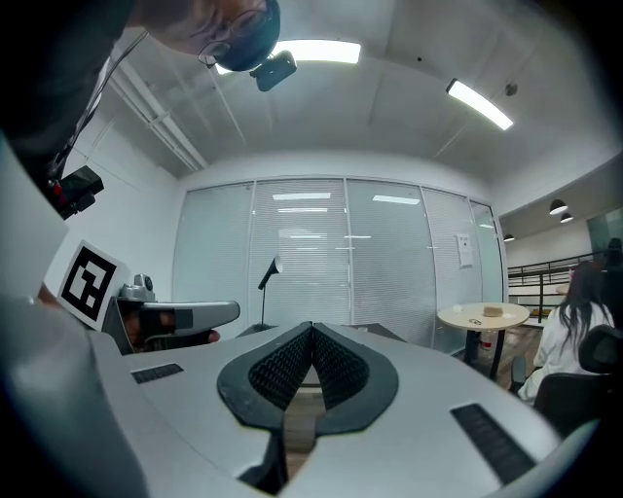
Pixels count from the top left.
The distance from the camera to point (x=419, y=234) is 1.52 metres.
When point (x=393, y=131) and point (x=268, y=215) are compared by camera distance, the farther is point (x=393, y=131).
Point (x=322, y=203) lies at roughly 1.58 metres from the camera.
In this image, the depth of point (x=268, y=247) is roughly 1.47 metres.
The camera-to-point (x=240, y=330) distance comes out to 1.30 metres.
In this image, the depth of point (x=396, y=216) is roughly 1.56 metres.
